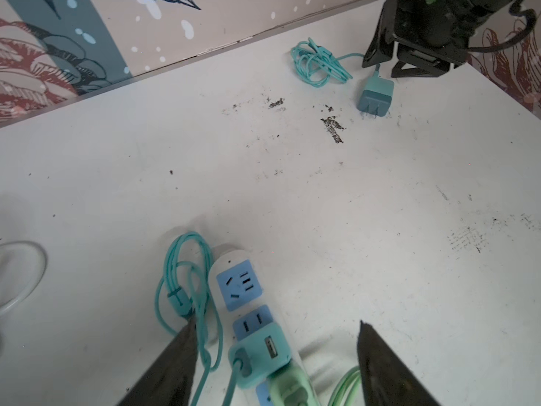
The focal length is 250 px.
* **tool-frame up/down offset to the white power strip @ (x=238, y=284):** Down: 87 millimeters.
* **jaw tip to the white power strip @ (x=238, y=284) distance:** 144 millimeters.
